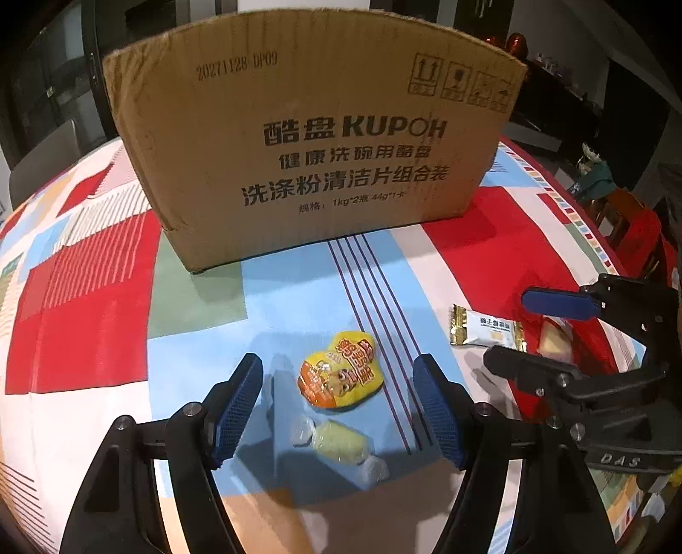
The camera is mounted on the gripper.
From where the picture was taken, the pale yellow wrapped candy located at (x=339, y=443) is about 0.106 meters away.
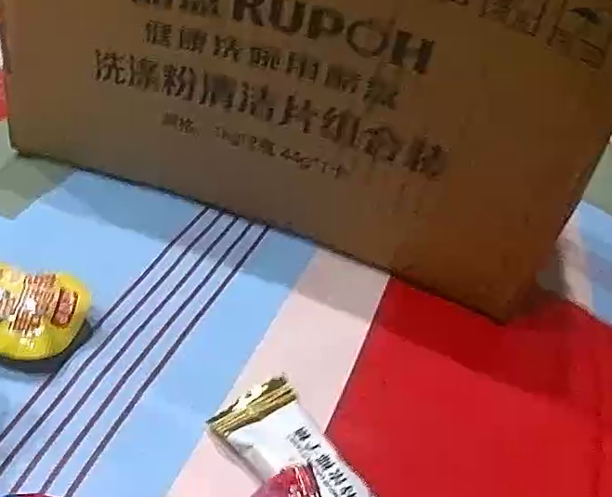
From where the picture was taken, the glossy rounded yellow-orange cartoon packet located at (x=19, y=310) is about 0.149 meters away.
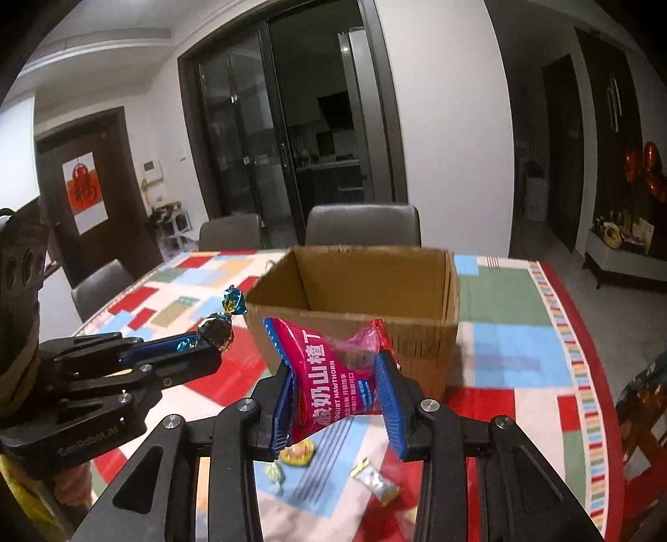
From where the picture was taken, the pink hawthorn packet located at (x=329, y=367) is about 0.107 meters away.
